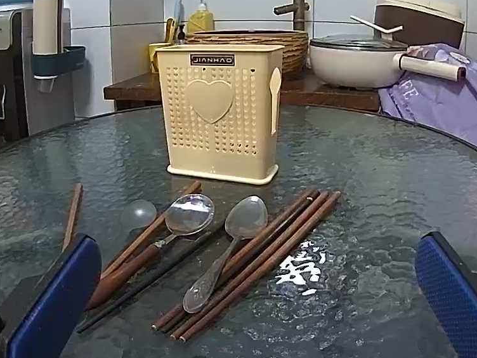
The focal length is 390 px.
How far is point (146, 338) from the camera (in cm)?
21.7
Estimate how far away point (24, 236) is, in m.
0.322
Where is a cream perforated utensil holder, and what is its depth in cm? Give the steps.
Position in the image: (219, 113)
Endpoints: (213, 177), (220, 45)
Apparent span = √((220 − 213)² + (177 − 45)²) = 132 px
Physical span ≈ 15.8 cm
Distance from the camera = focal length × physical span ÷ apparent span = 390 × 15.8 ÷ 132 = 46.7 cm
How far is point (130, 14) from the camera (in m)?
1.248
